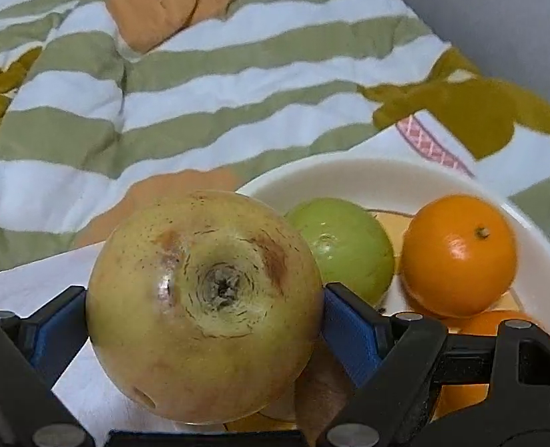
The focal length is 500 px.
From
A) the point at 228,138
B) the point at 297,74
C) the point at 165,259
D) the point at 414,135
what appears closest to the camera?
the point at 165,259

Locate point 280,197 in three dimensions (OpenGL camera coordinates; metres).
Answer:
(0.003, 0.013, -0.244)

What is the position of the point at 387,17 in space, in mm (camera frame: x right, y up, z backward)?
(181, 311, -709)

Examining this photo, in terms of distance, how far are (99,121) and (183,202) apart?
445 millimetres

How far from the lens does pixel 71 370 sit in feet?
0.67

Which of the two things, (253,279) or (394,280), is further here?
(394,280)

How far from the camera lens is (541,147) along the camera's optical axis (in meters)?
0.45

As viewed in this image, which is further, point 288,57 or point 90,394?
point 288,57

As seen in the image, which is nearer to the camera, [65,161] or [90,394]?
[90,394]

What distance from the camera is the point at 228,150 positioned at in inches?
20.33

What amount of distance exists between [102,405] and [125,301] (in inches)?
4.13

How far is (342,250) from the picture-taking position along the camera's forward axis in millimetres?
200

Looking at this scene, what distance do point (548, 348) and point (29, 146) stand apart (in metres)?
0.48

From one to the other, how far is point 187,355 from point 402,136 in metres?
0.26

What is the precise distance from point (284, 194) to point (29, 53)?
53.4cm

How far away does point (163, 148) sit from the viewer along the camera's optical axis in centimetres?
54.4

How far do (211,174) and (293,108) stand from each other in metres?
0.12

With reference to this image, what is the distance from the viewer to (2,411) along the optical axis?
0.213 ft

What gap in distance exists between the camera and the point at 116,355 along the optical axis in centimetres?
12.1

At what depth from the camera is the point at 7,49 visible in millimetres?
601

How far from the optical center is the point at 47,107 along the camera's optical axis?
49.0cm

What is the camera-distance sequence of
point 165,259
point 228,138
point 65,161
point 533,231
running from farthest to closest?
point 228,138 → point 65,161 → point 533,231 → point 165,259

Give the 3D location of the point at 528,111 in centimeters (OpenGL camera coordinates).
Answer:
(27.3, 11.1, -47.2)
